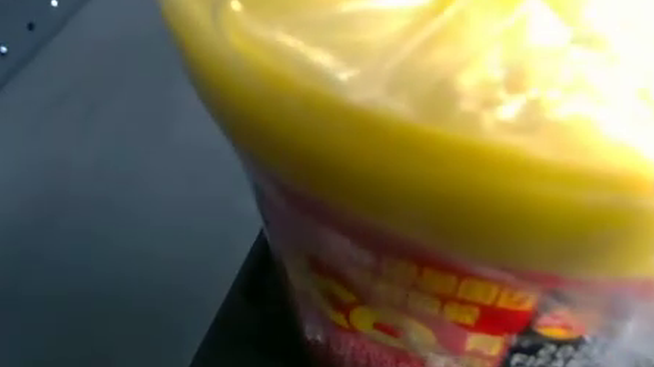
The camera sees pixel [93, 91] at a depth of 30.4 centimetres.
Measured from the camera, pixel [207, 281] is 23.5 centimetres away.
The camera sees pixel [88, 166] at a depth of 27.1 centimetres.
